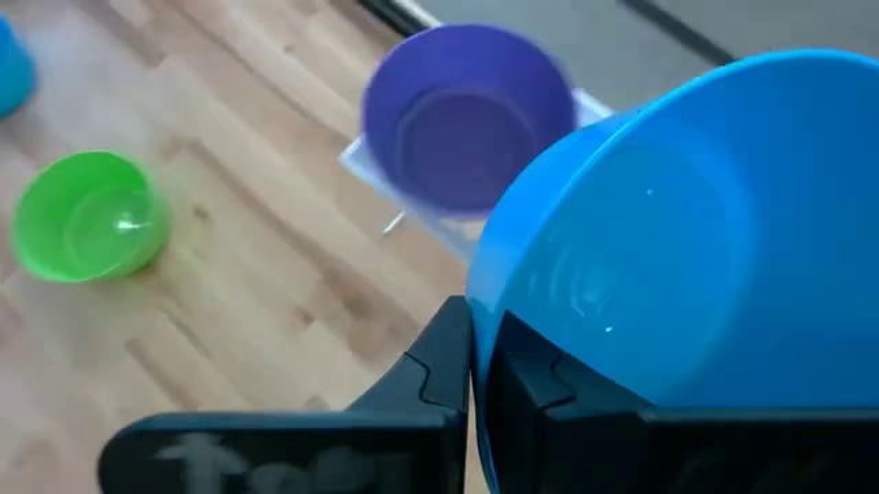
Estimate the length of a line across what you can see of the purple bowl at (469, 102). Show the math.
Real size: about 11.3 cm
Edge pixels: (388, 181), (530, 43)
Size in the image = sqrt((530 - 388)^2 + (181 - 43)^2) = 198 px
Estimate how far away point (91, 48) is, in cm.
47.9
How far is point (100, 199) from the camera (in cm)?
42.5
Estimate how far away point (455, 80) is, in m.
0.28
